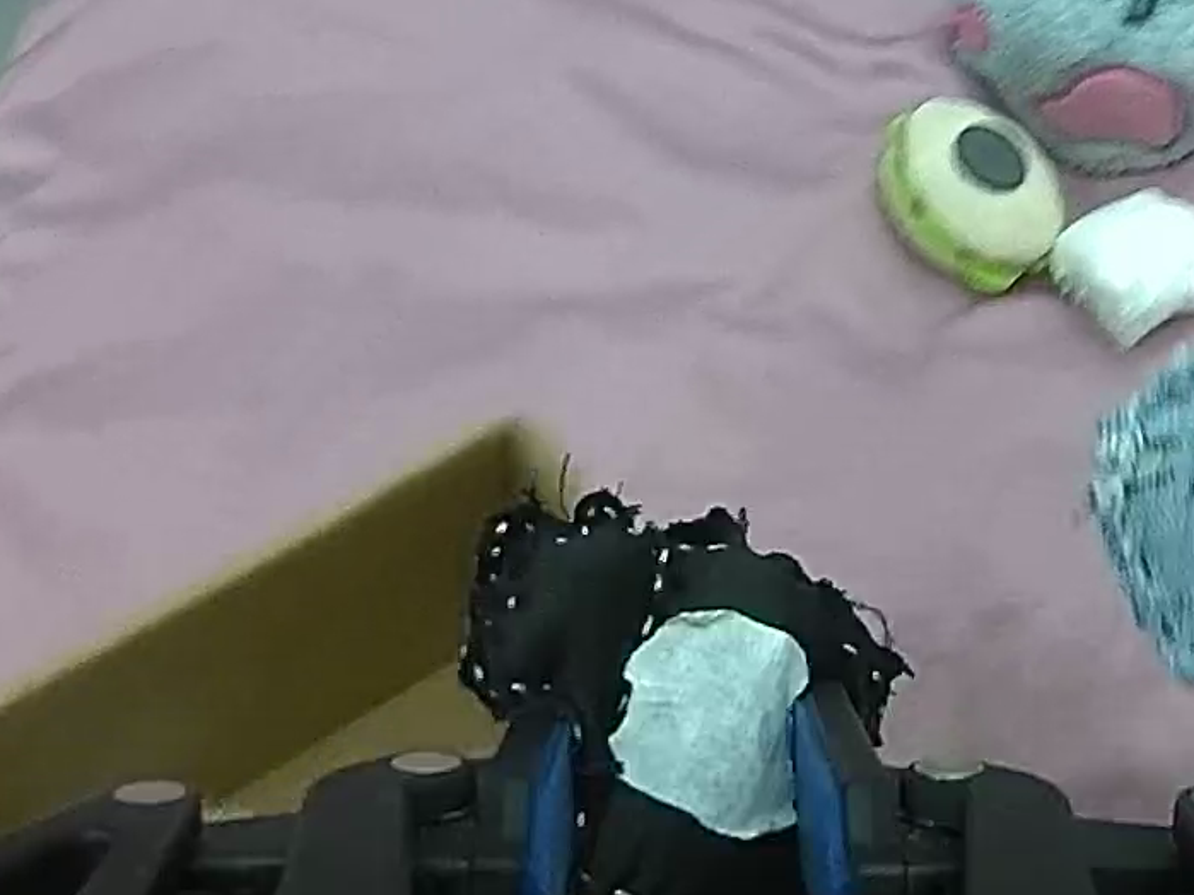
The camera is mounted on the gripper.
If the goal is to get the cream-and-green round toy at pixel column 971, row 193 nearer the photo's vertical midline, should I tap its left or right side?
Right.
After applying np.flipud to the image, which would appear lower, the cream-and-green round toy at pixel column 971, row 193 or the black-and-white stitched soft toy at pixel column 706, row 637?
The cream-and-green round toy.
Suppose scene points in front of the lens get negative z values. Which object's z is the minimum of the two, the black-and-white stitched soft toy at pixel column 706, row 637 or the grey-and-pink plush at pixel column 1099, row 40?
The grey-and-pink plush.
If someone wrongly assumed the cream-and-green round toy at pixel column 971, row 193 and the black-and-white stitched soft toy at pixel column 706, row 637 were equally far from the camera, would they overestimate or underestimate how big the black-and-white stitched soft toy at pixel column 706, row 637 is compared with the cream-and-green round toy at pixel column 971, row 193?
Overestimate.
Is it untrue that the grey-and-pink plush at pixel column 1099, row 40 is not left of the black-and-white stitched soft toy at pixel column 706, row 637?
No.
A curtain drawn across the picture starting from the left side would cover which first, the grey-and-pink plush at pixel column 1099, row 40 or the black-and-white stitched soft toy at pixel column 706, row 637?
The black-and-white stitched soft toy.
